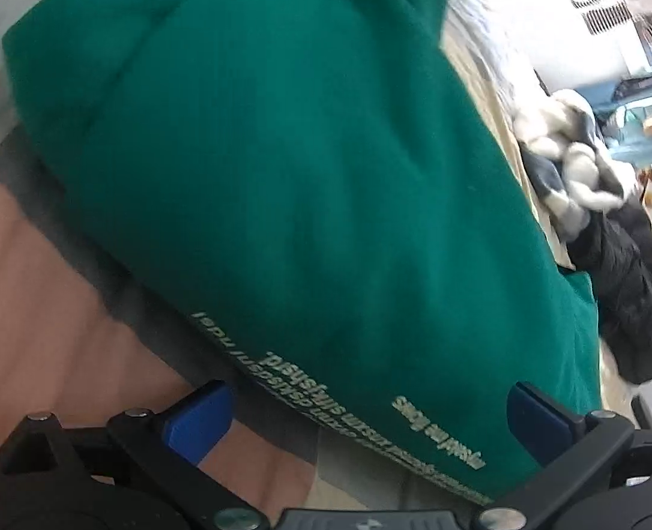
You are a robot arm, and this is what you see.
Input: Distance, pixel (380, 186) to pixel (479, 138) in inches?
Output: Approximately 2.8 inches.
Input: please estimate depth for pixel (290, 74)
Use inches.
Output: Somewhere near 5.3 inches.
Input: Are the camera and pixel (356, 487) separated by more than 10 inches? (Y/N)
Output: N.
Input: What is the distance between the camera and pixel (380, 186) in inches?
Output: It's about 5.7 inches away.
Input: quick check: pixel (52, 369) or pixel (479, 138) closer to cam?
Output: Pixel (52, 369) is closer.
